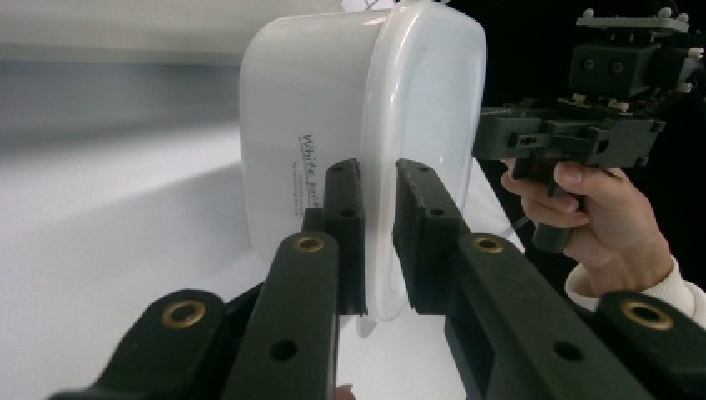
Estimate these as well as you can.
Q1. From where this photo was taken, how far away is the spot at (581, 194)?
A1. 23.2 cm.

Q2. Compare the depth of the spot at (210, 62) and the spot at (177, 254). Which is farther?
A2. The spot at (210, 62).

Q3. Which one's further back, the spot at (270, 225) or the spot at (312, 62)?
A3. The spot at (270, 225).

